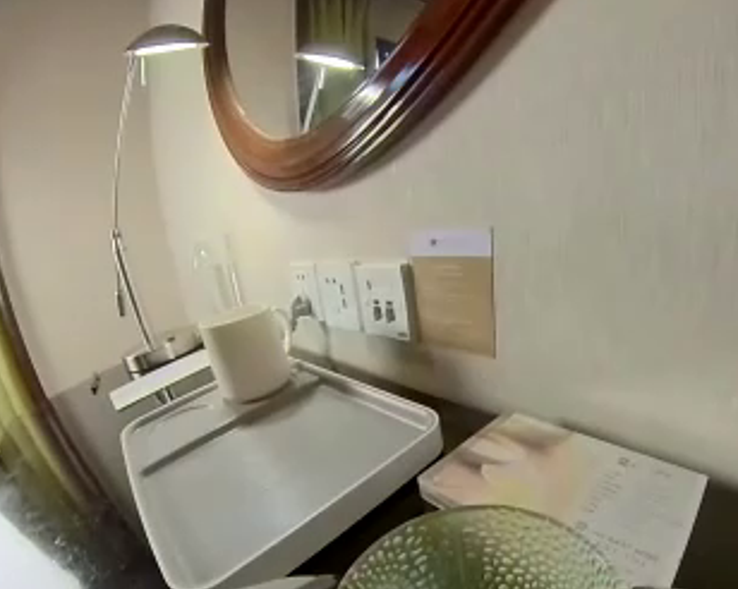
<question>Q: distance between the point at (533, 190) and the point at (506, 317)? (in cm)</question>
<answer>10.9</answer>
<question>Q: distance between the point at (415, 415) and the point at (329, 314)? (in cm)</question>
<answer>26.9</answer>
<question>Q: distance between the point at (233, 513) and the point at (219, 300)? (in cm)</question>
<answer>67.8</answer>
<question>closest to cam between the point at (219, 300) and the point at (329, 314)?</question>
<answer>point at (329, 314)</answer>
